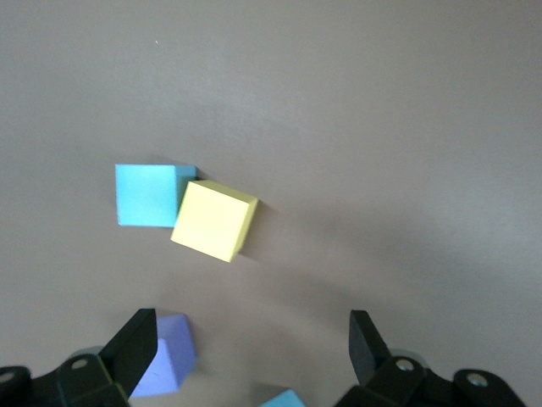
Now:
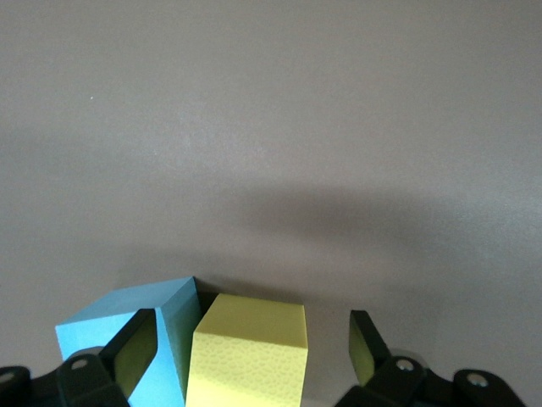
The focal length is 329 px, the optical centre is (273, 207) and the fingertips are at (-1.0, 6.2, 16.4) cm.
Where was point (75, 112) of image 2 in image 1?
[144, 49]
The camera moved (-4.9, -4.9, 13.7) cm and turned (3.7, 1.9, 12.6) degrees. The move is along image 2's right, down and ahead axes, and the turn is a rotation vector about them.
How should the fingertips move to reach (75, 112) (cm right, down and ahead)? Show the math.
Match in image 1: (144, 49)
Lens distortion: small
Without the rotation = (144, 49) rotated by (-3.7, -1.9, -12.6) degrees = (106, 104)
Parallax in x = 106 - 75 = 31 px
Pixels from centre = 106 - 273 = -167 px
Depth = (focal length · move right - pixels from centre · move ahead) / parallax = (329 · (-4.9) - (-167) · 13.7) / 31 = (-1612.1 - (-2287.9)) / 31 = 675.8 / 31 = 21.8 cm
Right of the camera = (x - centre x) · depth / focal length = (75 - 273) · 21.8 / 329 = -13.1 cm
Down from the camera = (y - centre y) · depth / focal length = (112 - 207) · 21.8 / 329 = -6.3 cm
From the fingertips = (right, down, depth) - fingertips = (-13.1, -6.3, 21.8) - (-1.0, 6.2, 16.4) = (-12.1, -12.5, 5.4) cm
Between the fingers? no
